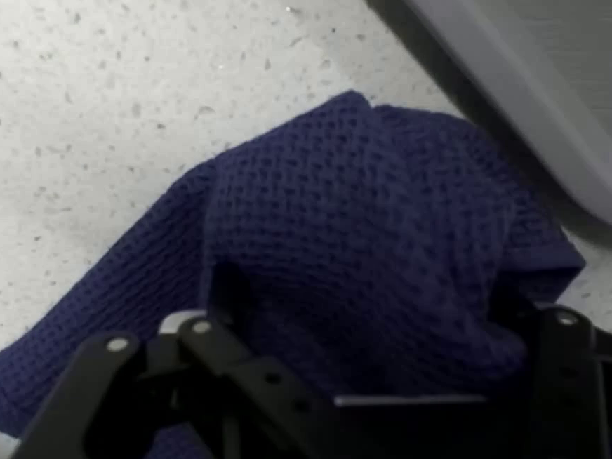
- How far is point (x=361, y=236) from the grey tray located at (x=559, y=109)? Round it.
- 7 centimeters.
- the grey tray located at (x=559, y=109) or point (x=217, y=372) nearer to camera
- Point (x=217, y=372).
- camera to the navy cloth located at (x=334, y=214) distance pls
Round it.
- 13 centimeters.
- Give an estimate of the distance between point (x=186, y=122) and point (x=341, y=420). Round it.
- 11 centimeters.
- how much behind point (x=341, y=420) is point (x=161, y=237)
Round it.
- 7 centimeters.
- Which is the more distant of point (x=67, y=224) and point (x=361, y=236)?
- Point (x=67, y=224).
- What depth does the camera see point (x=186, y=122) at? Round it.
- 16 centimeters.
